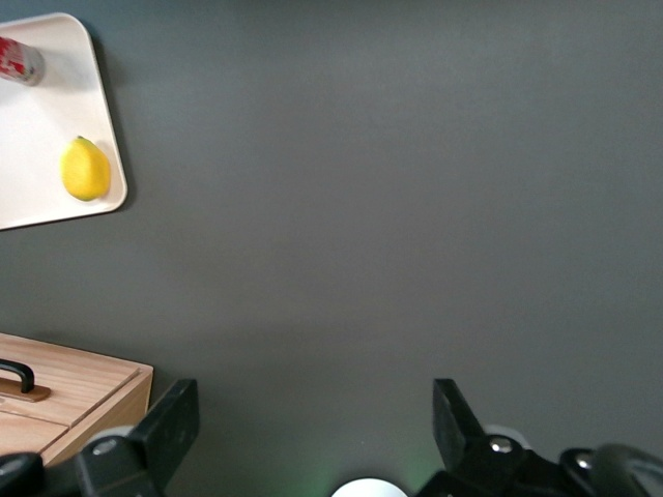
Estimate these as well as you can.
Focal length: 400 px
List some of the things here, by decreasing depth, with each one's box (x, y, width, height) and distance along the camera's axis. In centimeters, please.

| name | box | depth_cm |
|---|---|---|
| white tray | [0, 13, 127, 217] | 55.8 |
| yellow lemon | [60, 137, 50, 64] | 52.7 |
| wooden box | [0, 333, 152, 132] | 51.9 |

